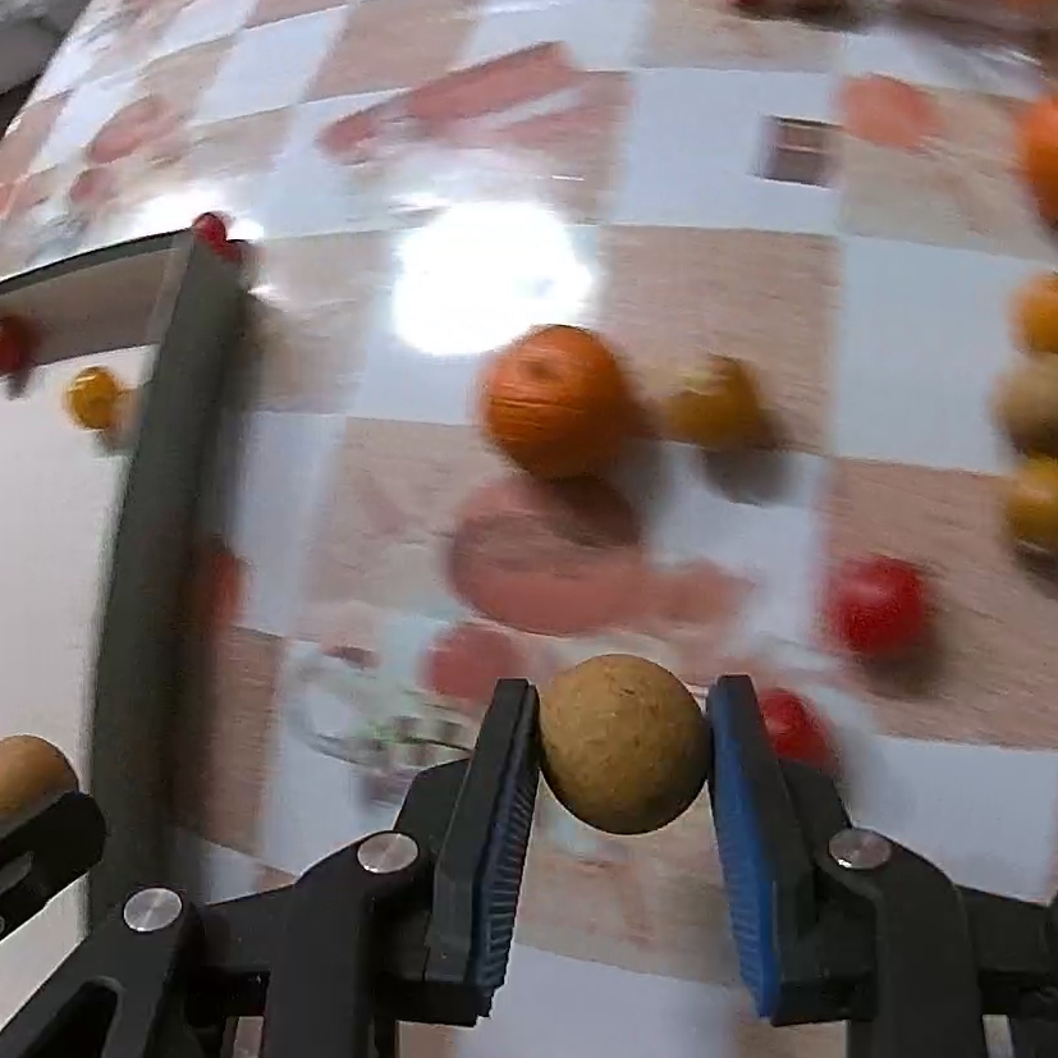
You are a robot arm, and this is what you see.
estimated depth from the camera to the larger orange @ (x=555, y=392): 0.17 m
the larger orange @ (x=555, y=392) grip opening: 0.03 m
